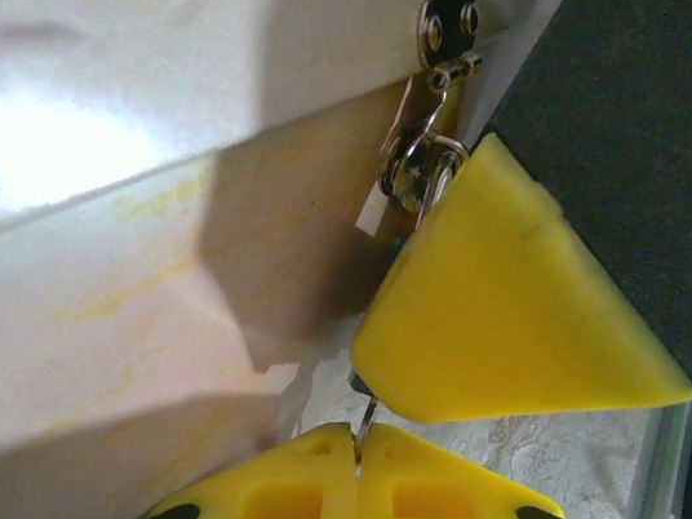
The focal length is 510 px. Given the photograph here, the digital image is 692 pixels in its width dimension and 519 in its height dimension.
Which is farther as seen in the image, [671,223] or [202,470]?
[202,470]

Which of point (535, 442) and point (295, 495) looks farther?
point (535, 442)

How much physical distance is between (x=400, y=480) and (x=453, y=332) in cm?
2.4

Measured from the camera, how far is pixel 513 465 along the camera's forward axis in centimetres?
25.0

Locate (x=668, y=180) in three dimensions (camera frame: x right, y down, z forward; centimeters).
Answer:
(3.2, -0.8, 4.9)

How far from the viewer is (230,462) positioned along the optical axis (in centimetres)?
8.0

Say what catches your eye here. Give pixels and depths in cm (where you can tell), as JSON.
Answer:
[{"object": "padlock", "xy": [360, 380]}, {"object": "ring", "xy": [426, 171]}, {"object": "key", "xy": [364, 429], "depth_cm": 8.6}]

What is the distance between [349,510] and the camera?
6.2 cm

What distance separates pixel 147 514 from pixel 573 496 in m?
0.258

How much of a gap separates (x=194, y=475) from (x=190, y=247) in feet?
0.133

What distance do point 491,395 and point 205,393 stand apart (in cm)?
3.6

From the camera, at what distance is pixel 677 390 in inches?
2.03

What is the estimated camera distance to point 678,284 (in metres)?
0.050

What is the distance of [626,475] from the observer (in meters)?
0.287

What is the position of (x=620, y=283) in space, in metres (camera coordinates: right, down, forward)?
(0.029, 0.003, 0.053)

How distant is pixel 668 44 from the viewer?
4.7 centimetres

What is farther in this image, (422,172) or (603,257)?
(422,172)

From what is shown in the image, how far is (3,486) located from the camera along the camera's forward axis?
0.042 metres
